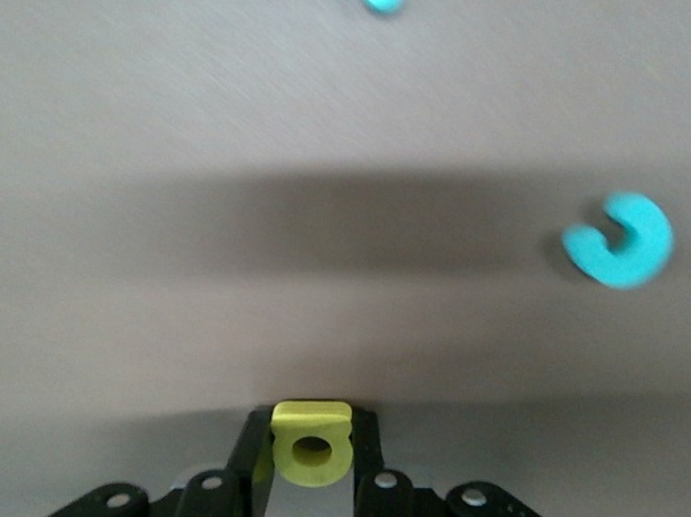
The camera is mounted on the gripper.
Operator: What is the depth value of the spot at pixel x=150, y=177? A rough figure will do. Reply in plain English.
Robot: The z-distance from the camera to the spot at pixel x=150, y=177 is 0.14m.
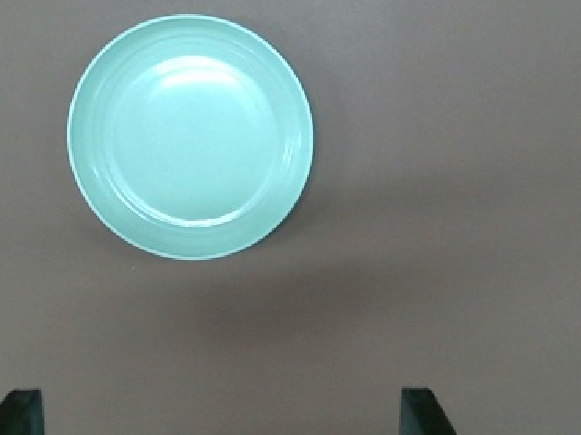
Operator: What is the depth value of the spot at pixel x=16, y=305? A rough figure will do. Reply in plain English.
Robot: The z-distance from the camera to the spot at pixel x=16, y=305 is 0.53m.
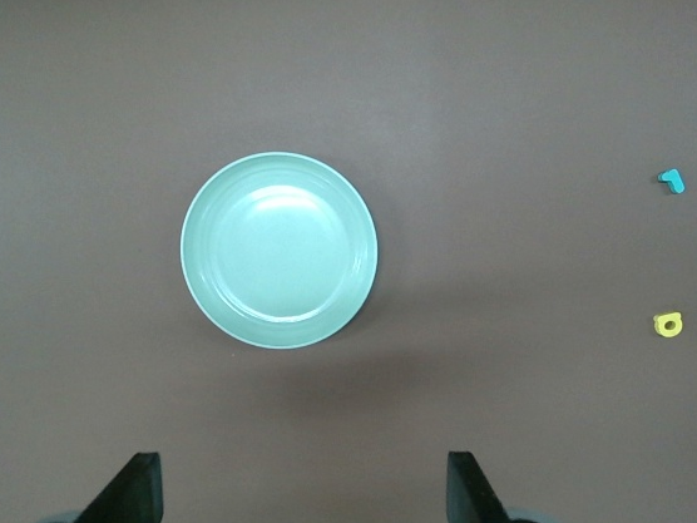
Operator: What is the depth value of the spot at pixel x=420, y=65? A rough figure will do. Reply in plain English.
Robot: The z-distance from the camera to the spot at pixel x=420, y=65 is 0.49m.
